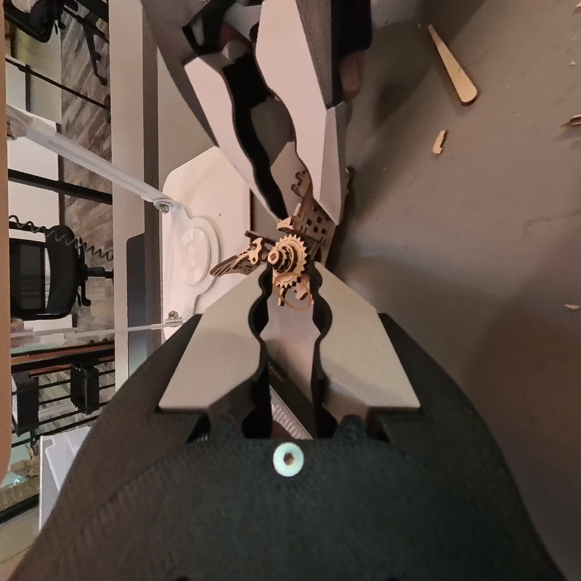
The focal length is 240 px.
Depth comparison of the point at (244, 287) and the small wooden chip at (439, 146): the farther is the small wooden chip at (439, 146).
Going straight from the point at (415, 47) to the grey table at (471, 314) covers 0.158m.
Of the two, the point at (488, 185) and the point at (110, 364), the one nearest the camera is the point at (488, 185).
